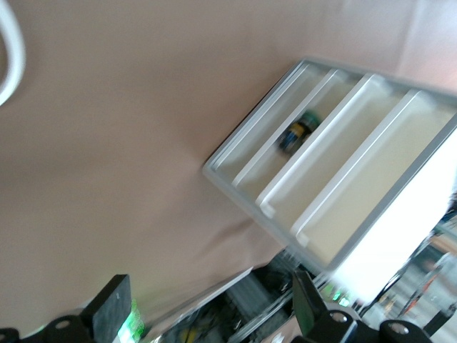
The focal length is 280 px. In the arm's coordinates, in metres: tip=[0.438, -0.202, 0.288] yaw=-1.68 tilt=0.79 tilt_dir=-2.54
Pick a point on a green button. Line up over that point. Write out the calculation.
Green button: at (299, 132)
Spot straight below the gripper: (96, 109)
Offset right in the image ≈ 0.264 m
Offset up in the image ≈ -0.068 m
Image right, in the arm's axes = (cos(yaw), sin(yaw)) = (cos(-1.68), sin(-1.68)) = (-0.109, -0.994)
Image up, in the arm's axes = (-sin(yaw), cos(yaw)) = (0.994, -0.109)
Move = offset right × image right + offset up × image up = 0.264 × (-0.109, -0.994) + (-0.068) × (0.994, -0.109) = (-0.096, -0.255) m
Goal = tip + move = (0.438, -0.202) + (-0.096, -0.255) = (0.342, -0.457) m
Distance to move = √((-0.096)² + (-0.255)²) = 0.272 m
Lined up before moving (within 0.02 m)? 0.272 ≥ 0.02, so no
